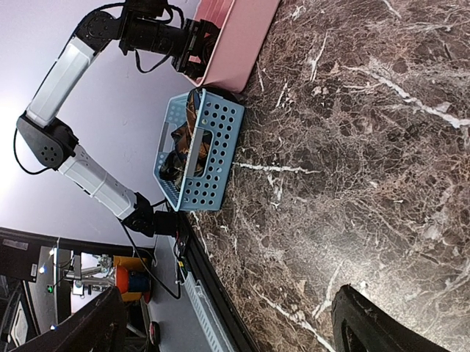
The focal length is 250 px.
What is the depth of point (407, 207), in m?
0.161
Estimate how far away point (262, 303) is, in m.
0.300
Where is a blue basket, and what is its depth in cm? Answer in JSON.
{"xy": [219, 116], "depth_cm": 40.3}
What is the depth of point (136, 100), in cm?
69.1
